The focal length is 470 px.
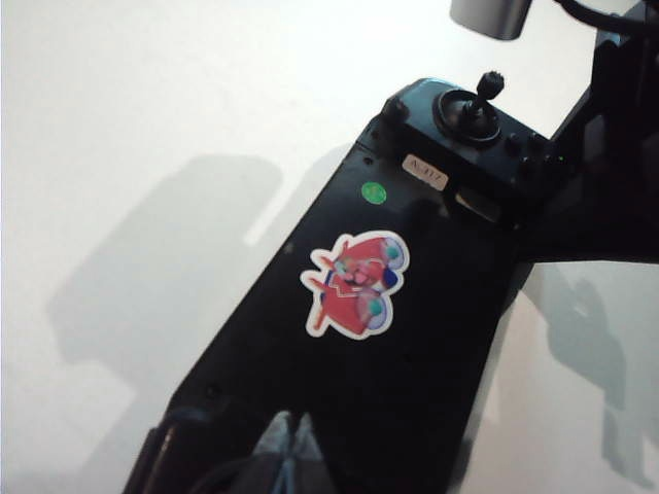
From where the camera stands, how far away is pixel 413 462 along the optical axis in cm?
13.3

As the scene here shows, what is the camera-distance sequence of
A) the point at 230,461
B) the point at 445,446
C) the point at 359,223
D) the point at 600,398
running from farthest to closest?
the point at 600,398 → the point at 359,223 → the point at 445,446 → the point at 230,461

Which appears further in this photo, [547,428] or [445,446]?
[547,428]

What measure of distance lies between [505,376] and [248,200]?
0.131m

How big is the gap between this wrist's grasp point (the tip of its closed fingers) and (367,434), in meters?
0.043

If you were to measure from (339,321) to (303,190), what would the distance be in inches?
2.90

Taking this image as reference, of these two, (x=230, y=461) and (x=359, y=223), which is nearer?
(x=230, y=461)

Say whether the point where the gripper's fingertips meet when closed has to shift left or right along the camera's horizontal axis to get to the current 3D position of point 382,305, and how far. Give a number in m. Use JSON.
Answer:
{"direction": "right", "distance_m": 0.024}

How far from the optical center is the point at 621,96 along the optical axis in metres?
0.157

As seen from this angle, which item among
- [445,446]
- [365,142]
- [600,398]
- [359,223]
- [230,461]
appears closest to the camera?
[230,461]

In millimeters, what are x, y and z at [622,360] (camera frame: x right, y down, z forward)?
(139, 55, 230)

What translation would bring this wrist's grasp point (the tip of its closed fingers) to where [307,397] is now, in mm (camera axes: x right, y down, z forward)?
(1, 4, 37)

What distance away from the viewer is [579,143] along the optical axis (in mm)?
189

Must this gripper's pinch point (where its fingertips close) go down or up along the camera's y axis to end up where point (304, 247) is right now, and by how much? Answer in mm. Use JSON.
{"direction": "up", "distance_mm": 38}

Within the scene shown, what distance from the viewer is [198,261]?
170 millimetres

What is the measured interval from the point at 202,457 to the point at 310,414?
0.101 feet

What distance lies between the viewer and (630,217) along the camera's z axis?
0.486ft

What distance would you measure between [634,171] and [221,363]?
0.440ft

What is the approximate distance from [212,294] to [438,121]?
112mm

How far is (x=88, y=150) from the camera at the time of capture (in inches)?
6.76

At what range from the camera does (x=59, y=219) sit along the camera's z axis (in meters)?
0.158

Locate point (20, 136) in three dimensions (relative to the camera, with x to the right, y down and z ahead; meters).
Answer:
(-0.111, -0.039, 0.164)

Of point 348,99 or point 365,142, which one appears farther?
point 348,99

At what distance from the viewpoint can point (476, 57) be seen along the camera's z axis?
0.954ft

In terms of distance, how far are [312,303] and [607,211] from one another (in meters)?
0.100

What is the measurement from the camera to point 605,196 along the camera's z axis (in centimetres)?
15.0

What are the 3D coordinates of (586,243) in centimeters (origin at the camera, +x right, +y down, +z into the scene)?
(9.0, -0.2, 17.0)
